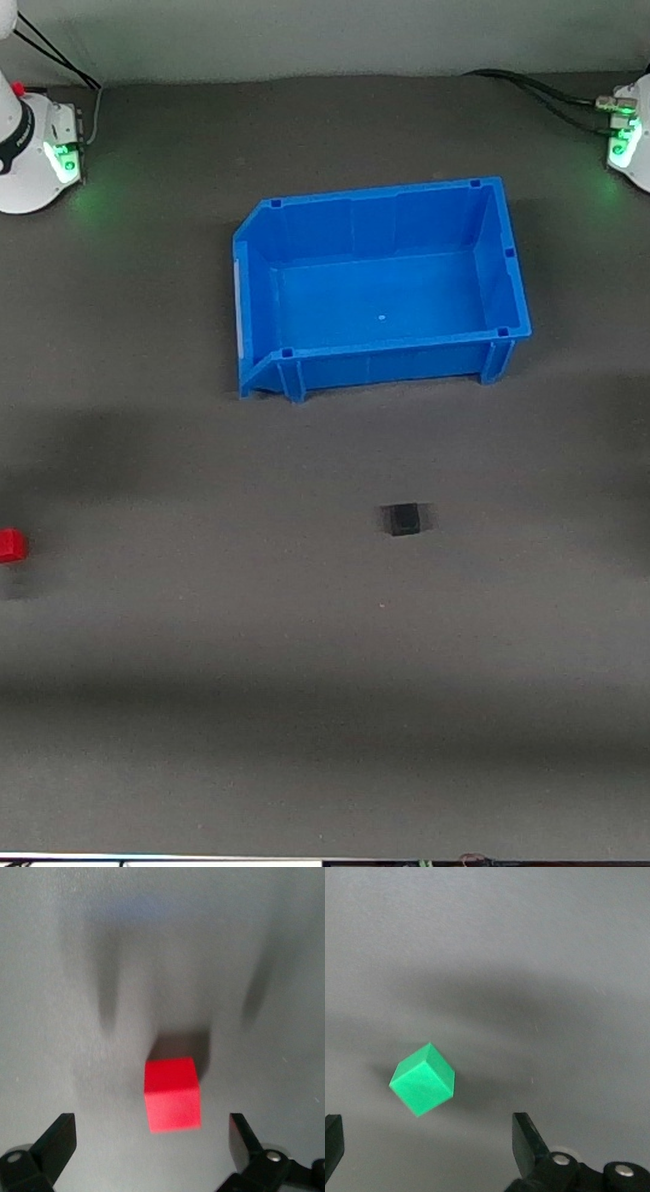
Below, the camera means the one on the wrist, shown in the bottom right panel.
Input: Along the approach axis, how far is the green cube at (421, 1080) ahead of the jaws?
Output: 5.1 cm
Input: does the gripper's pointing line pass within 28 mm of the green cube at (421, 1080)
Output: yep
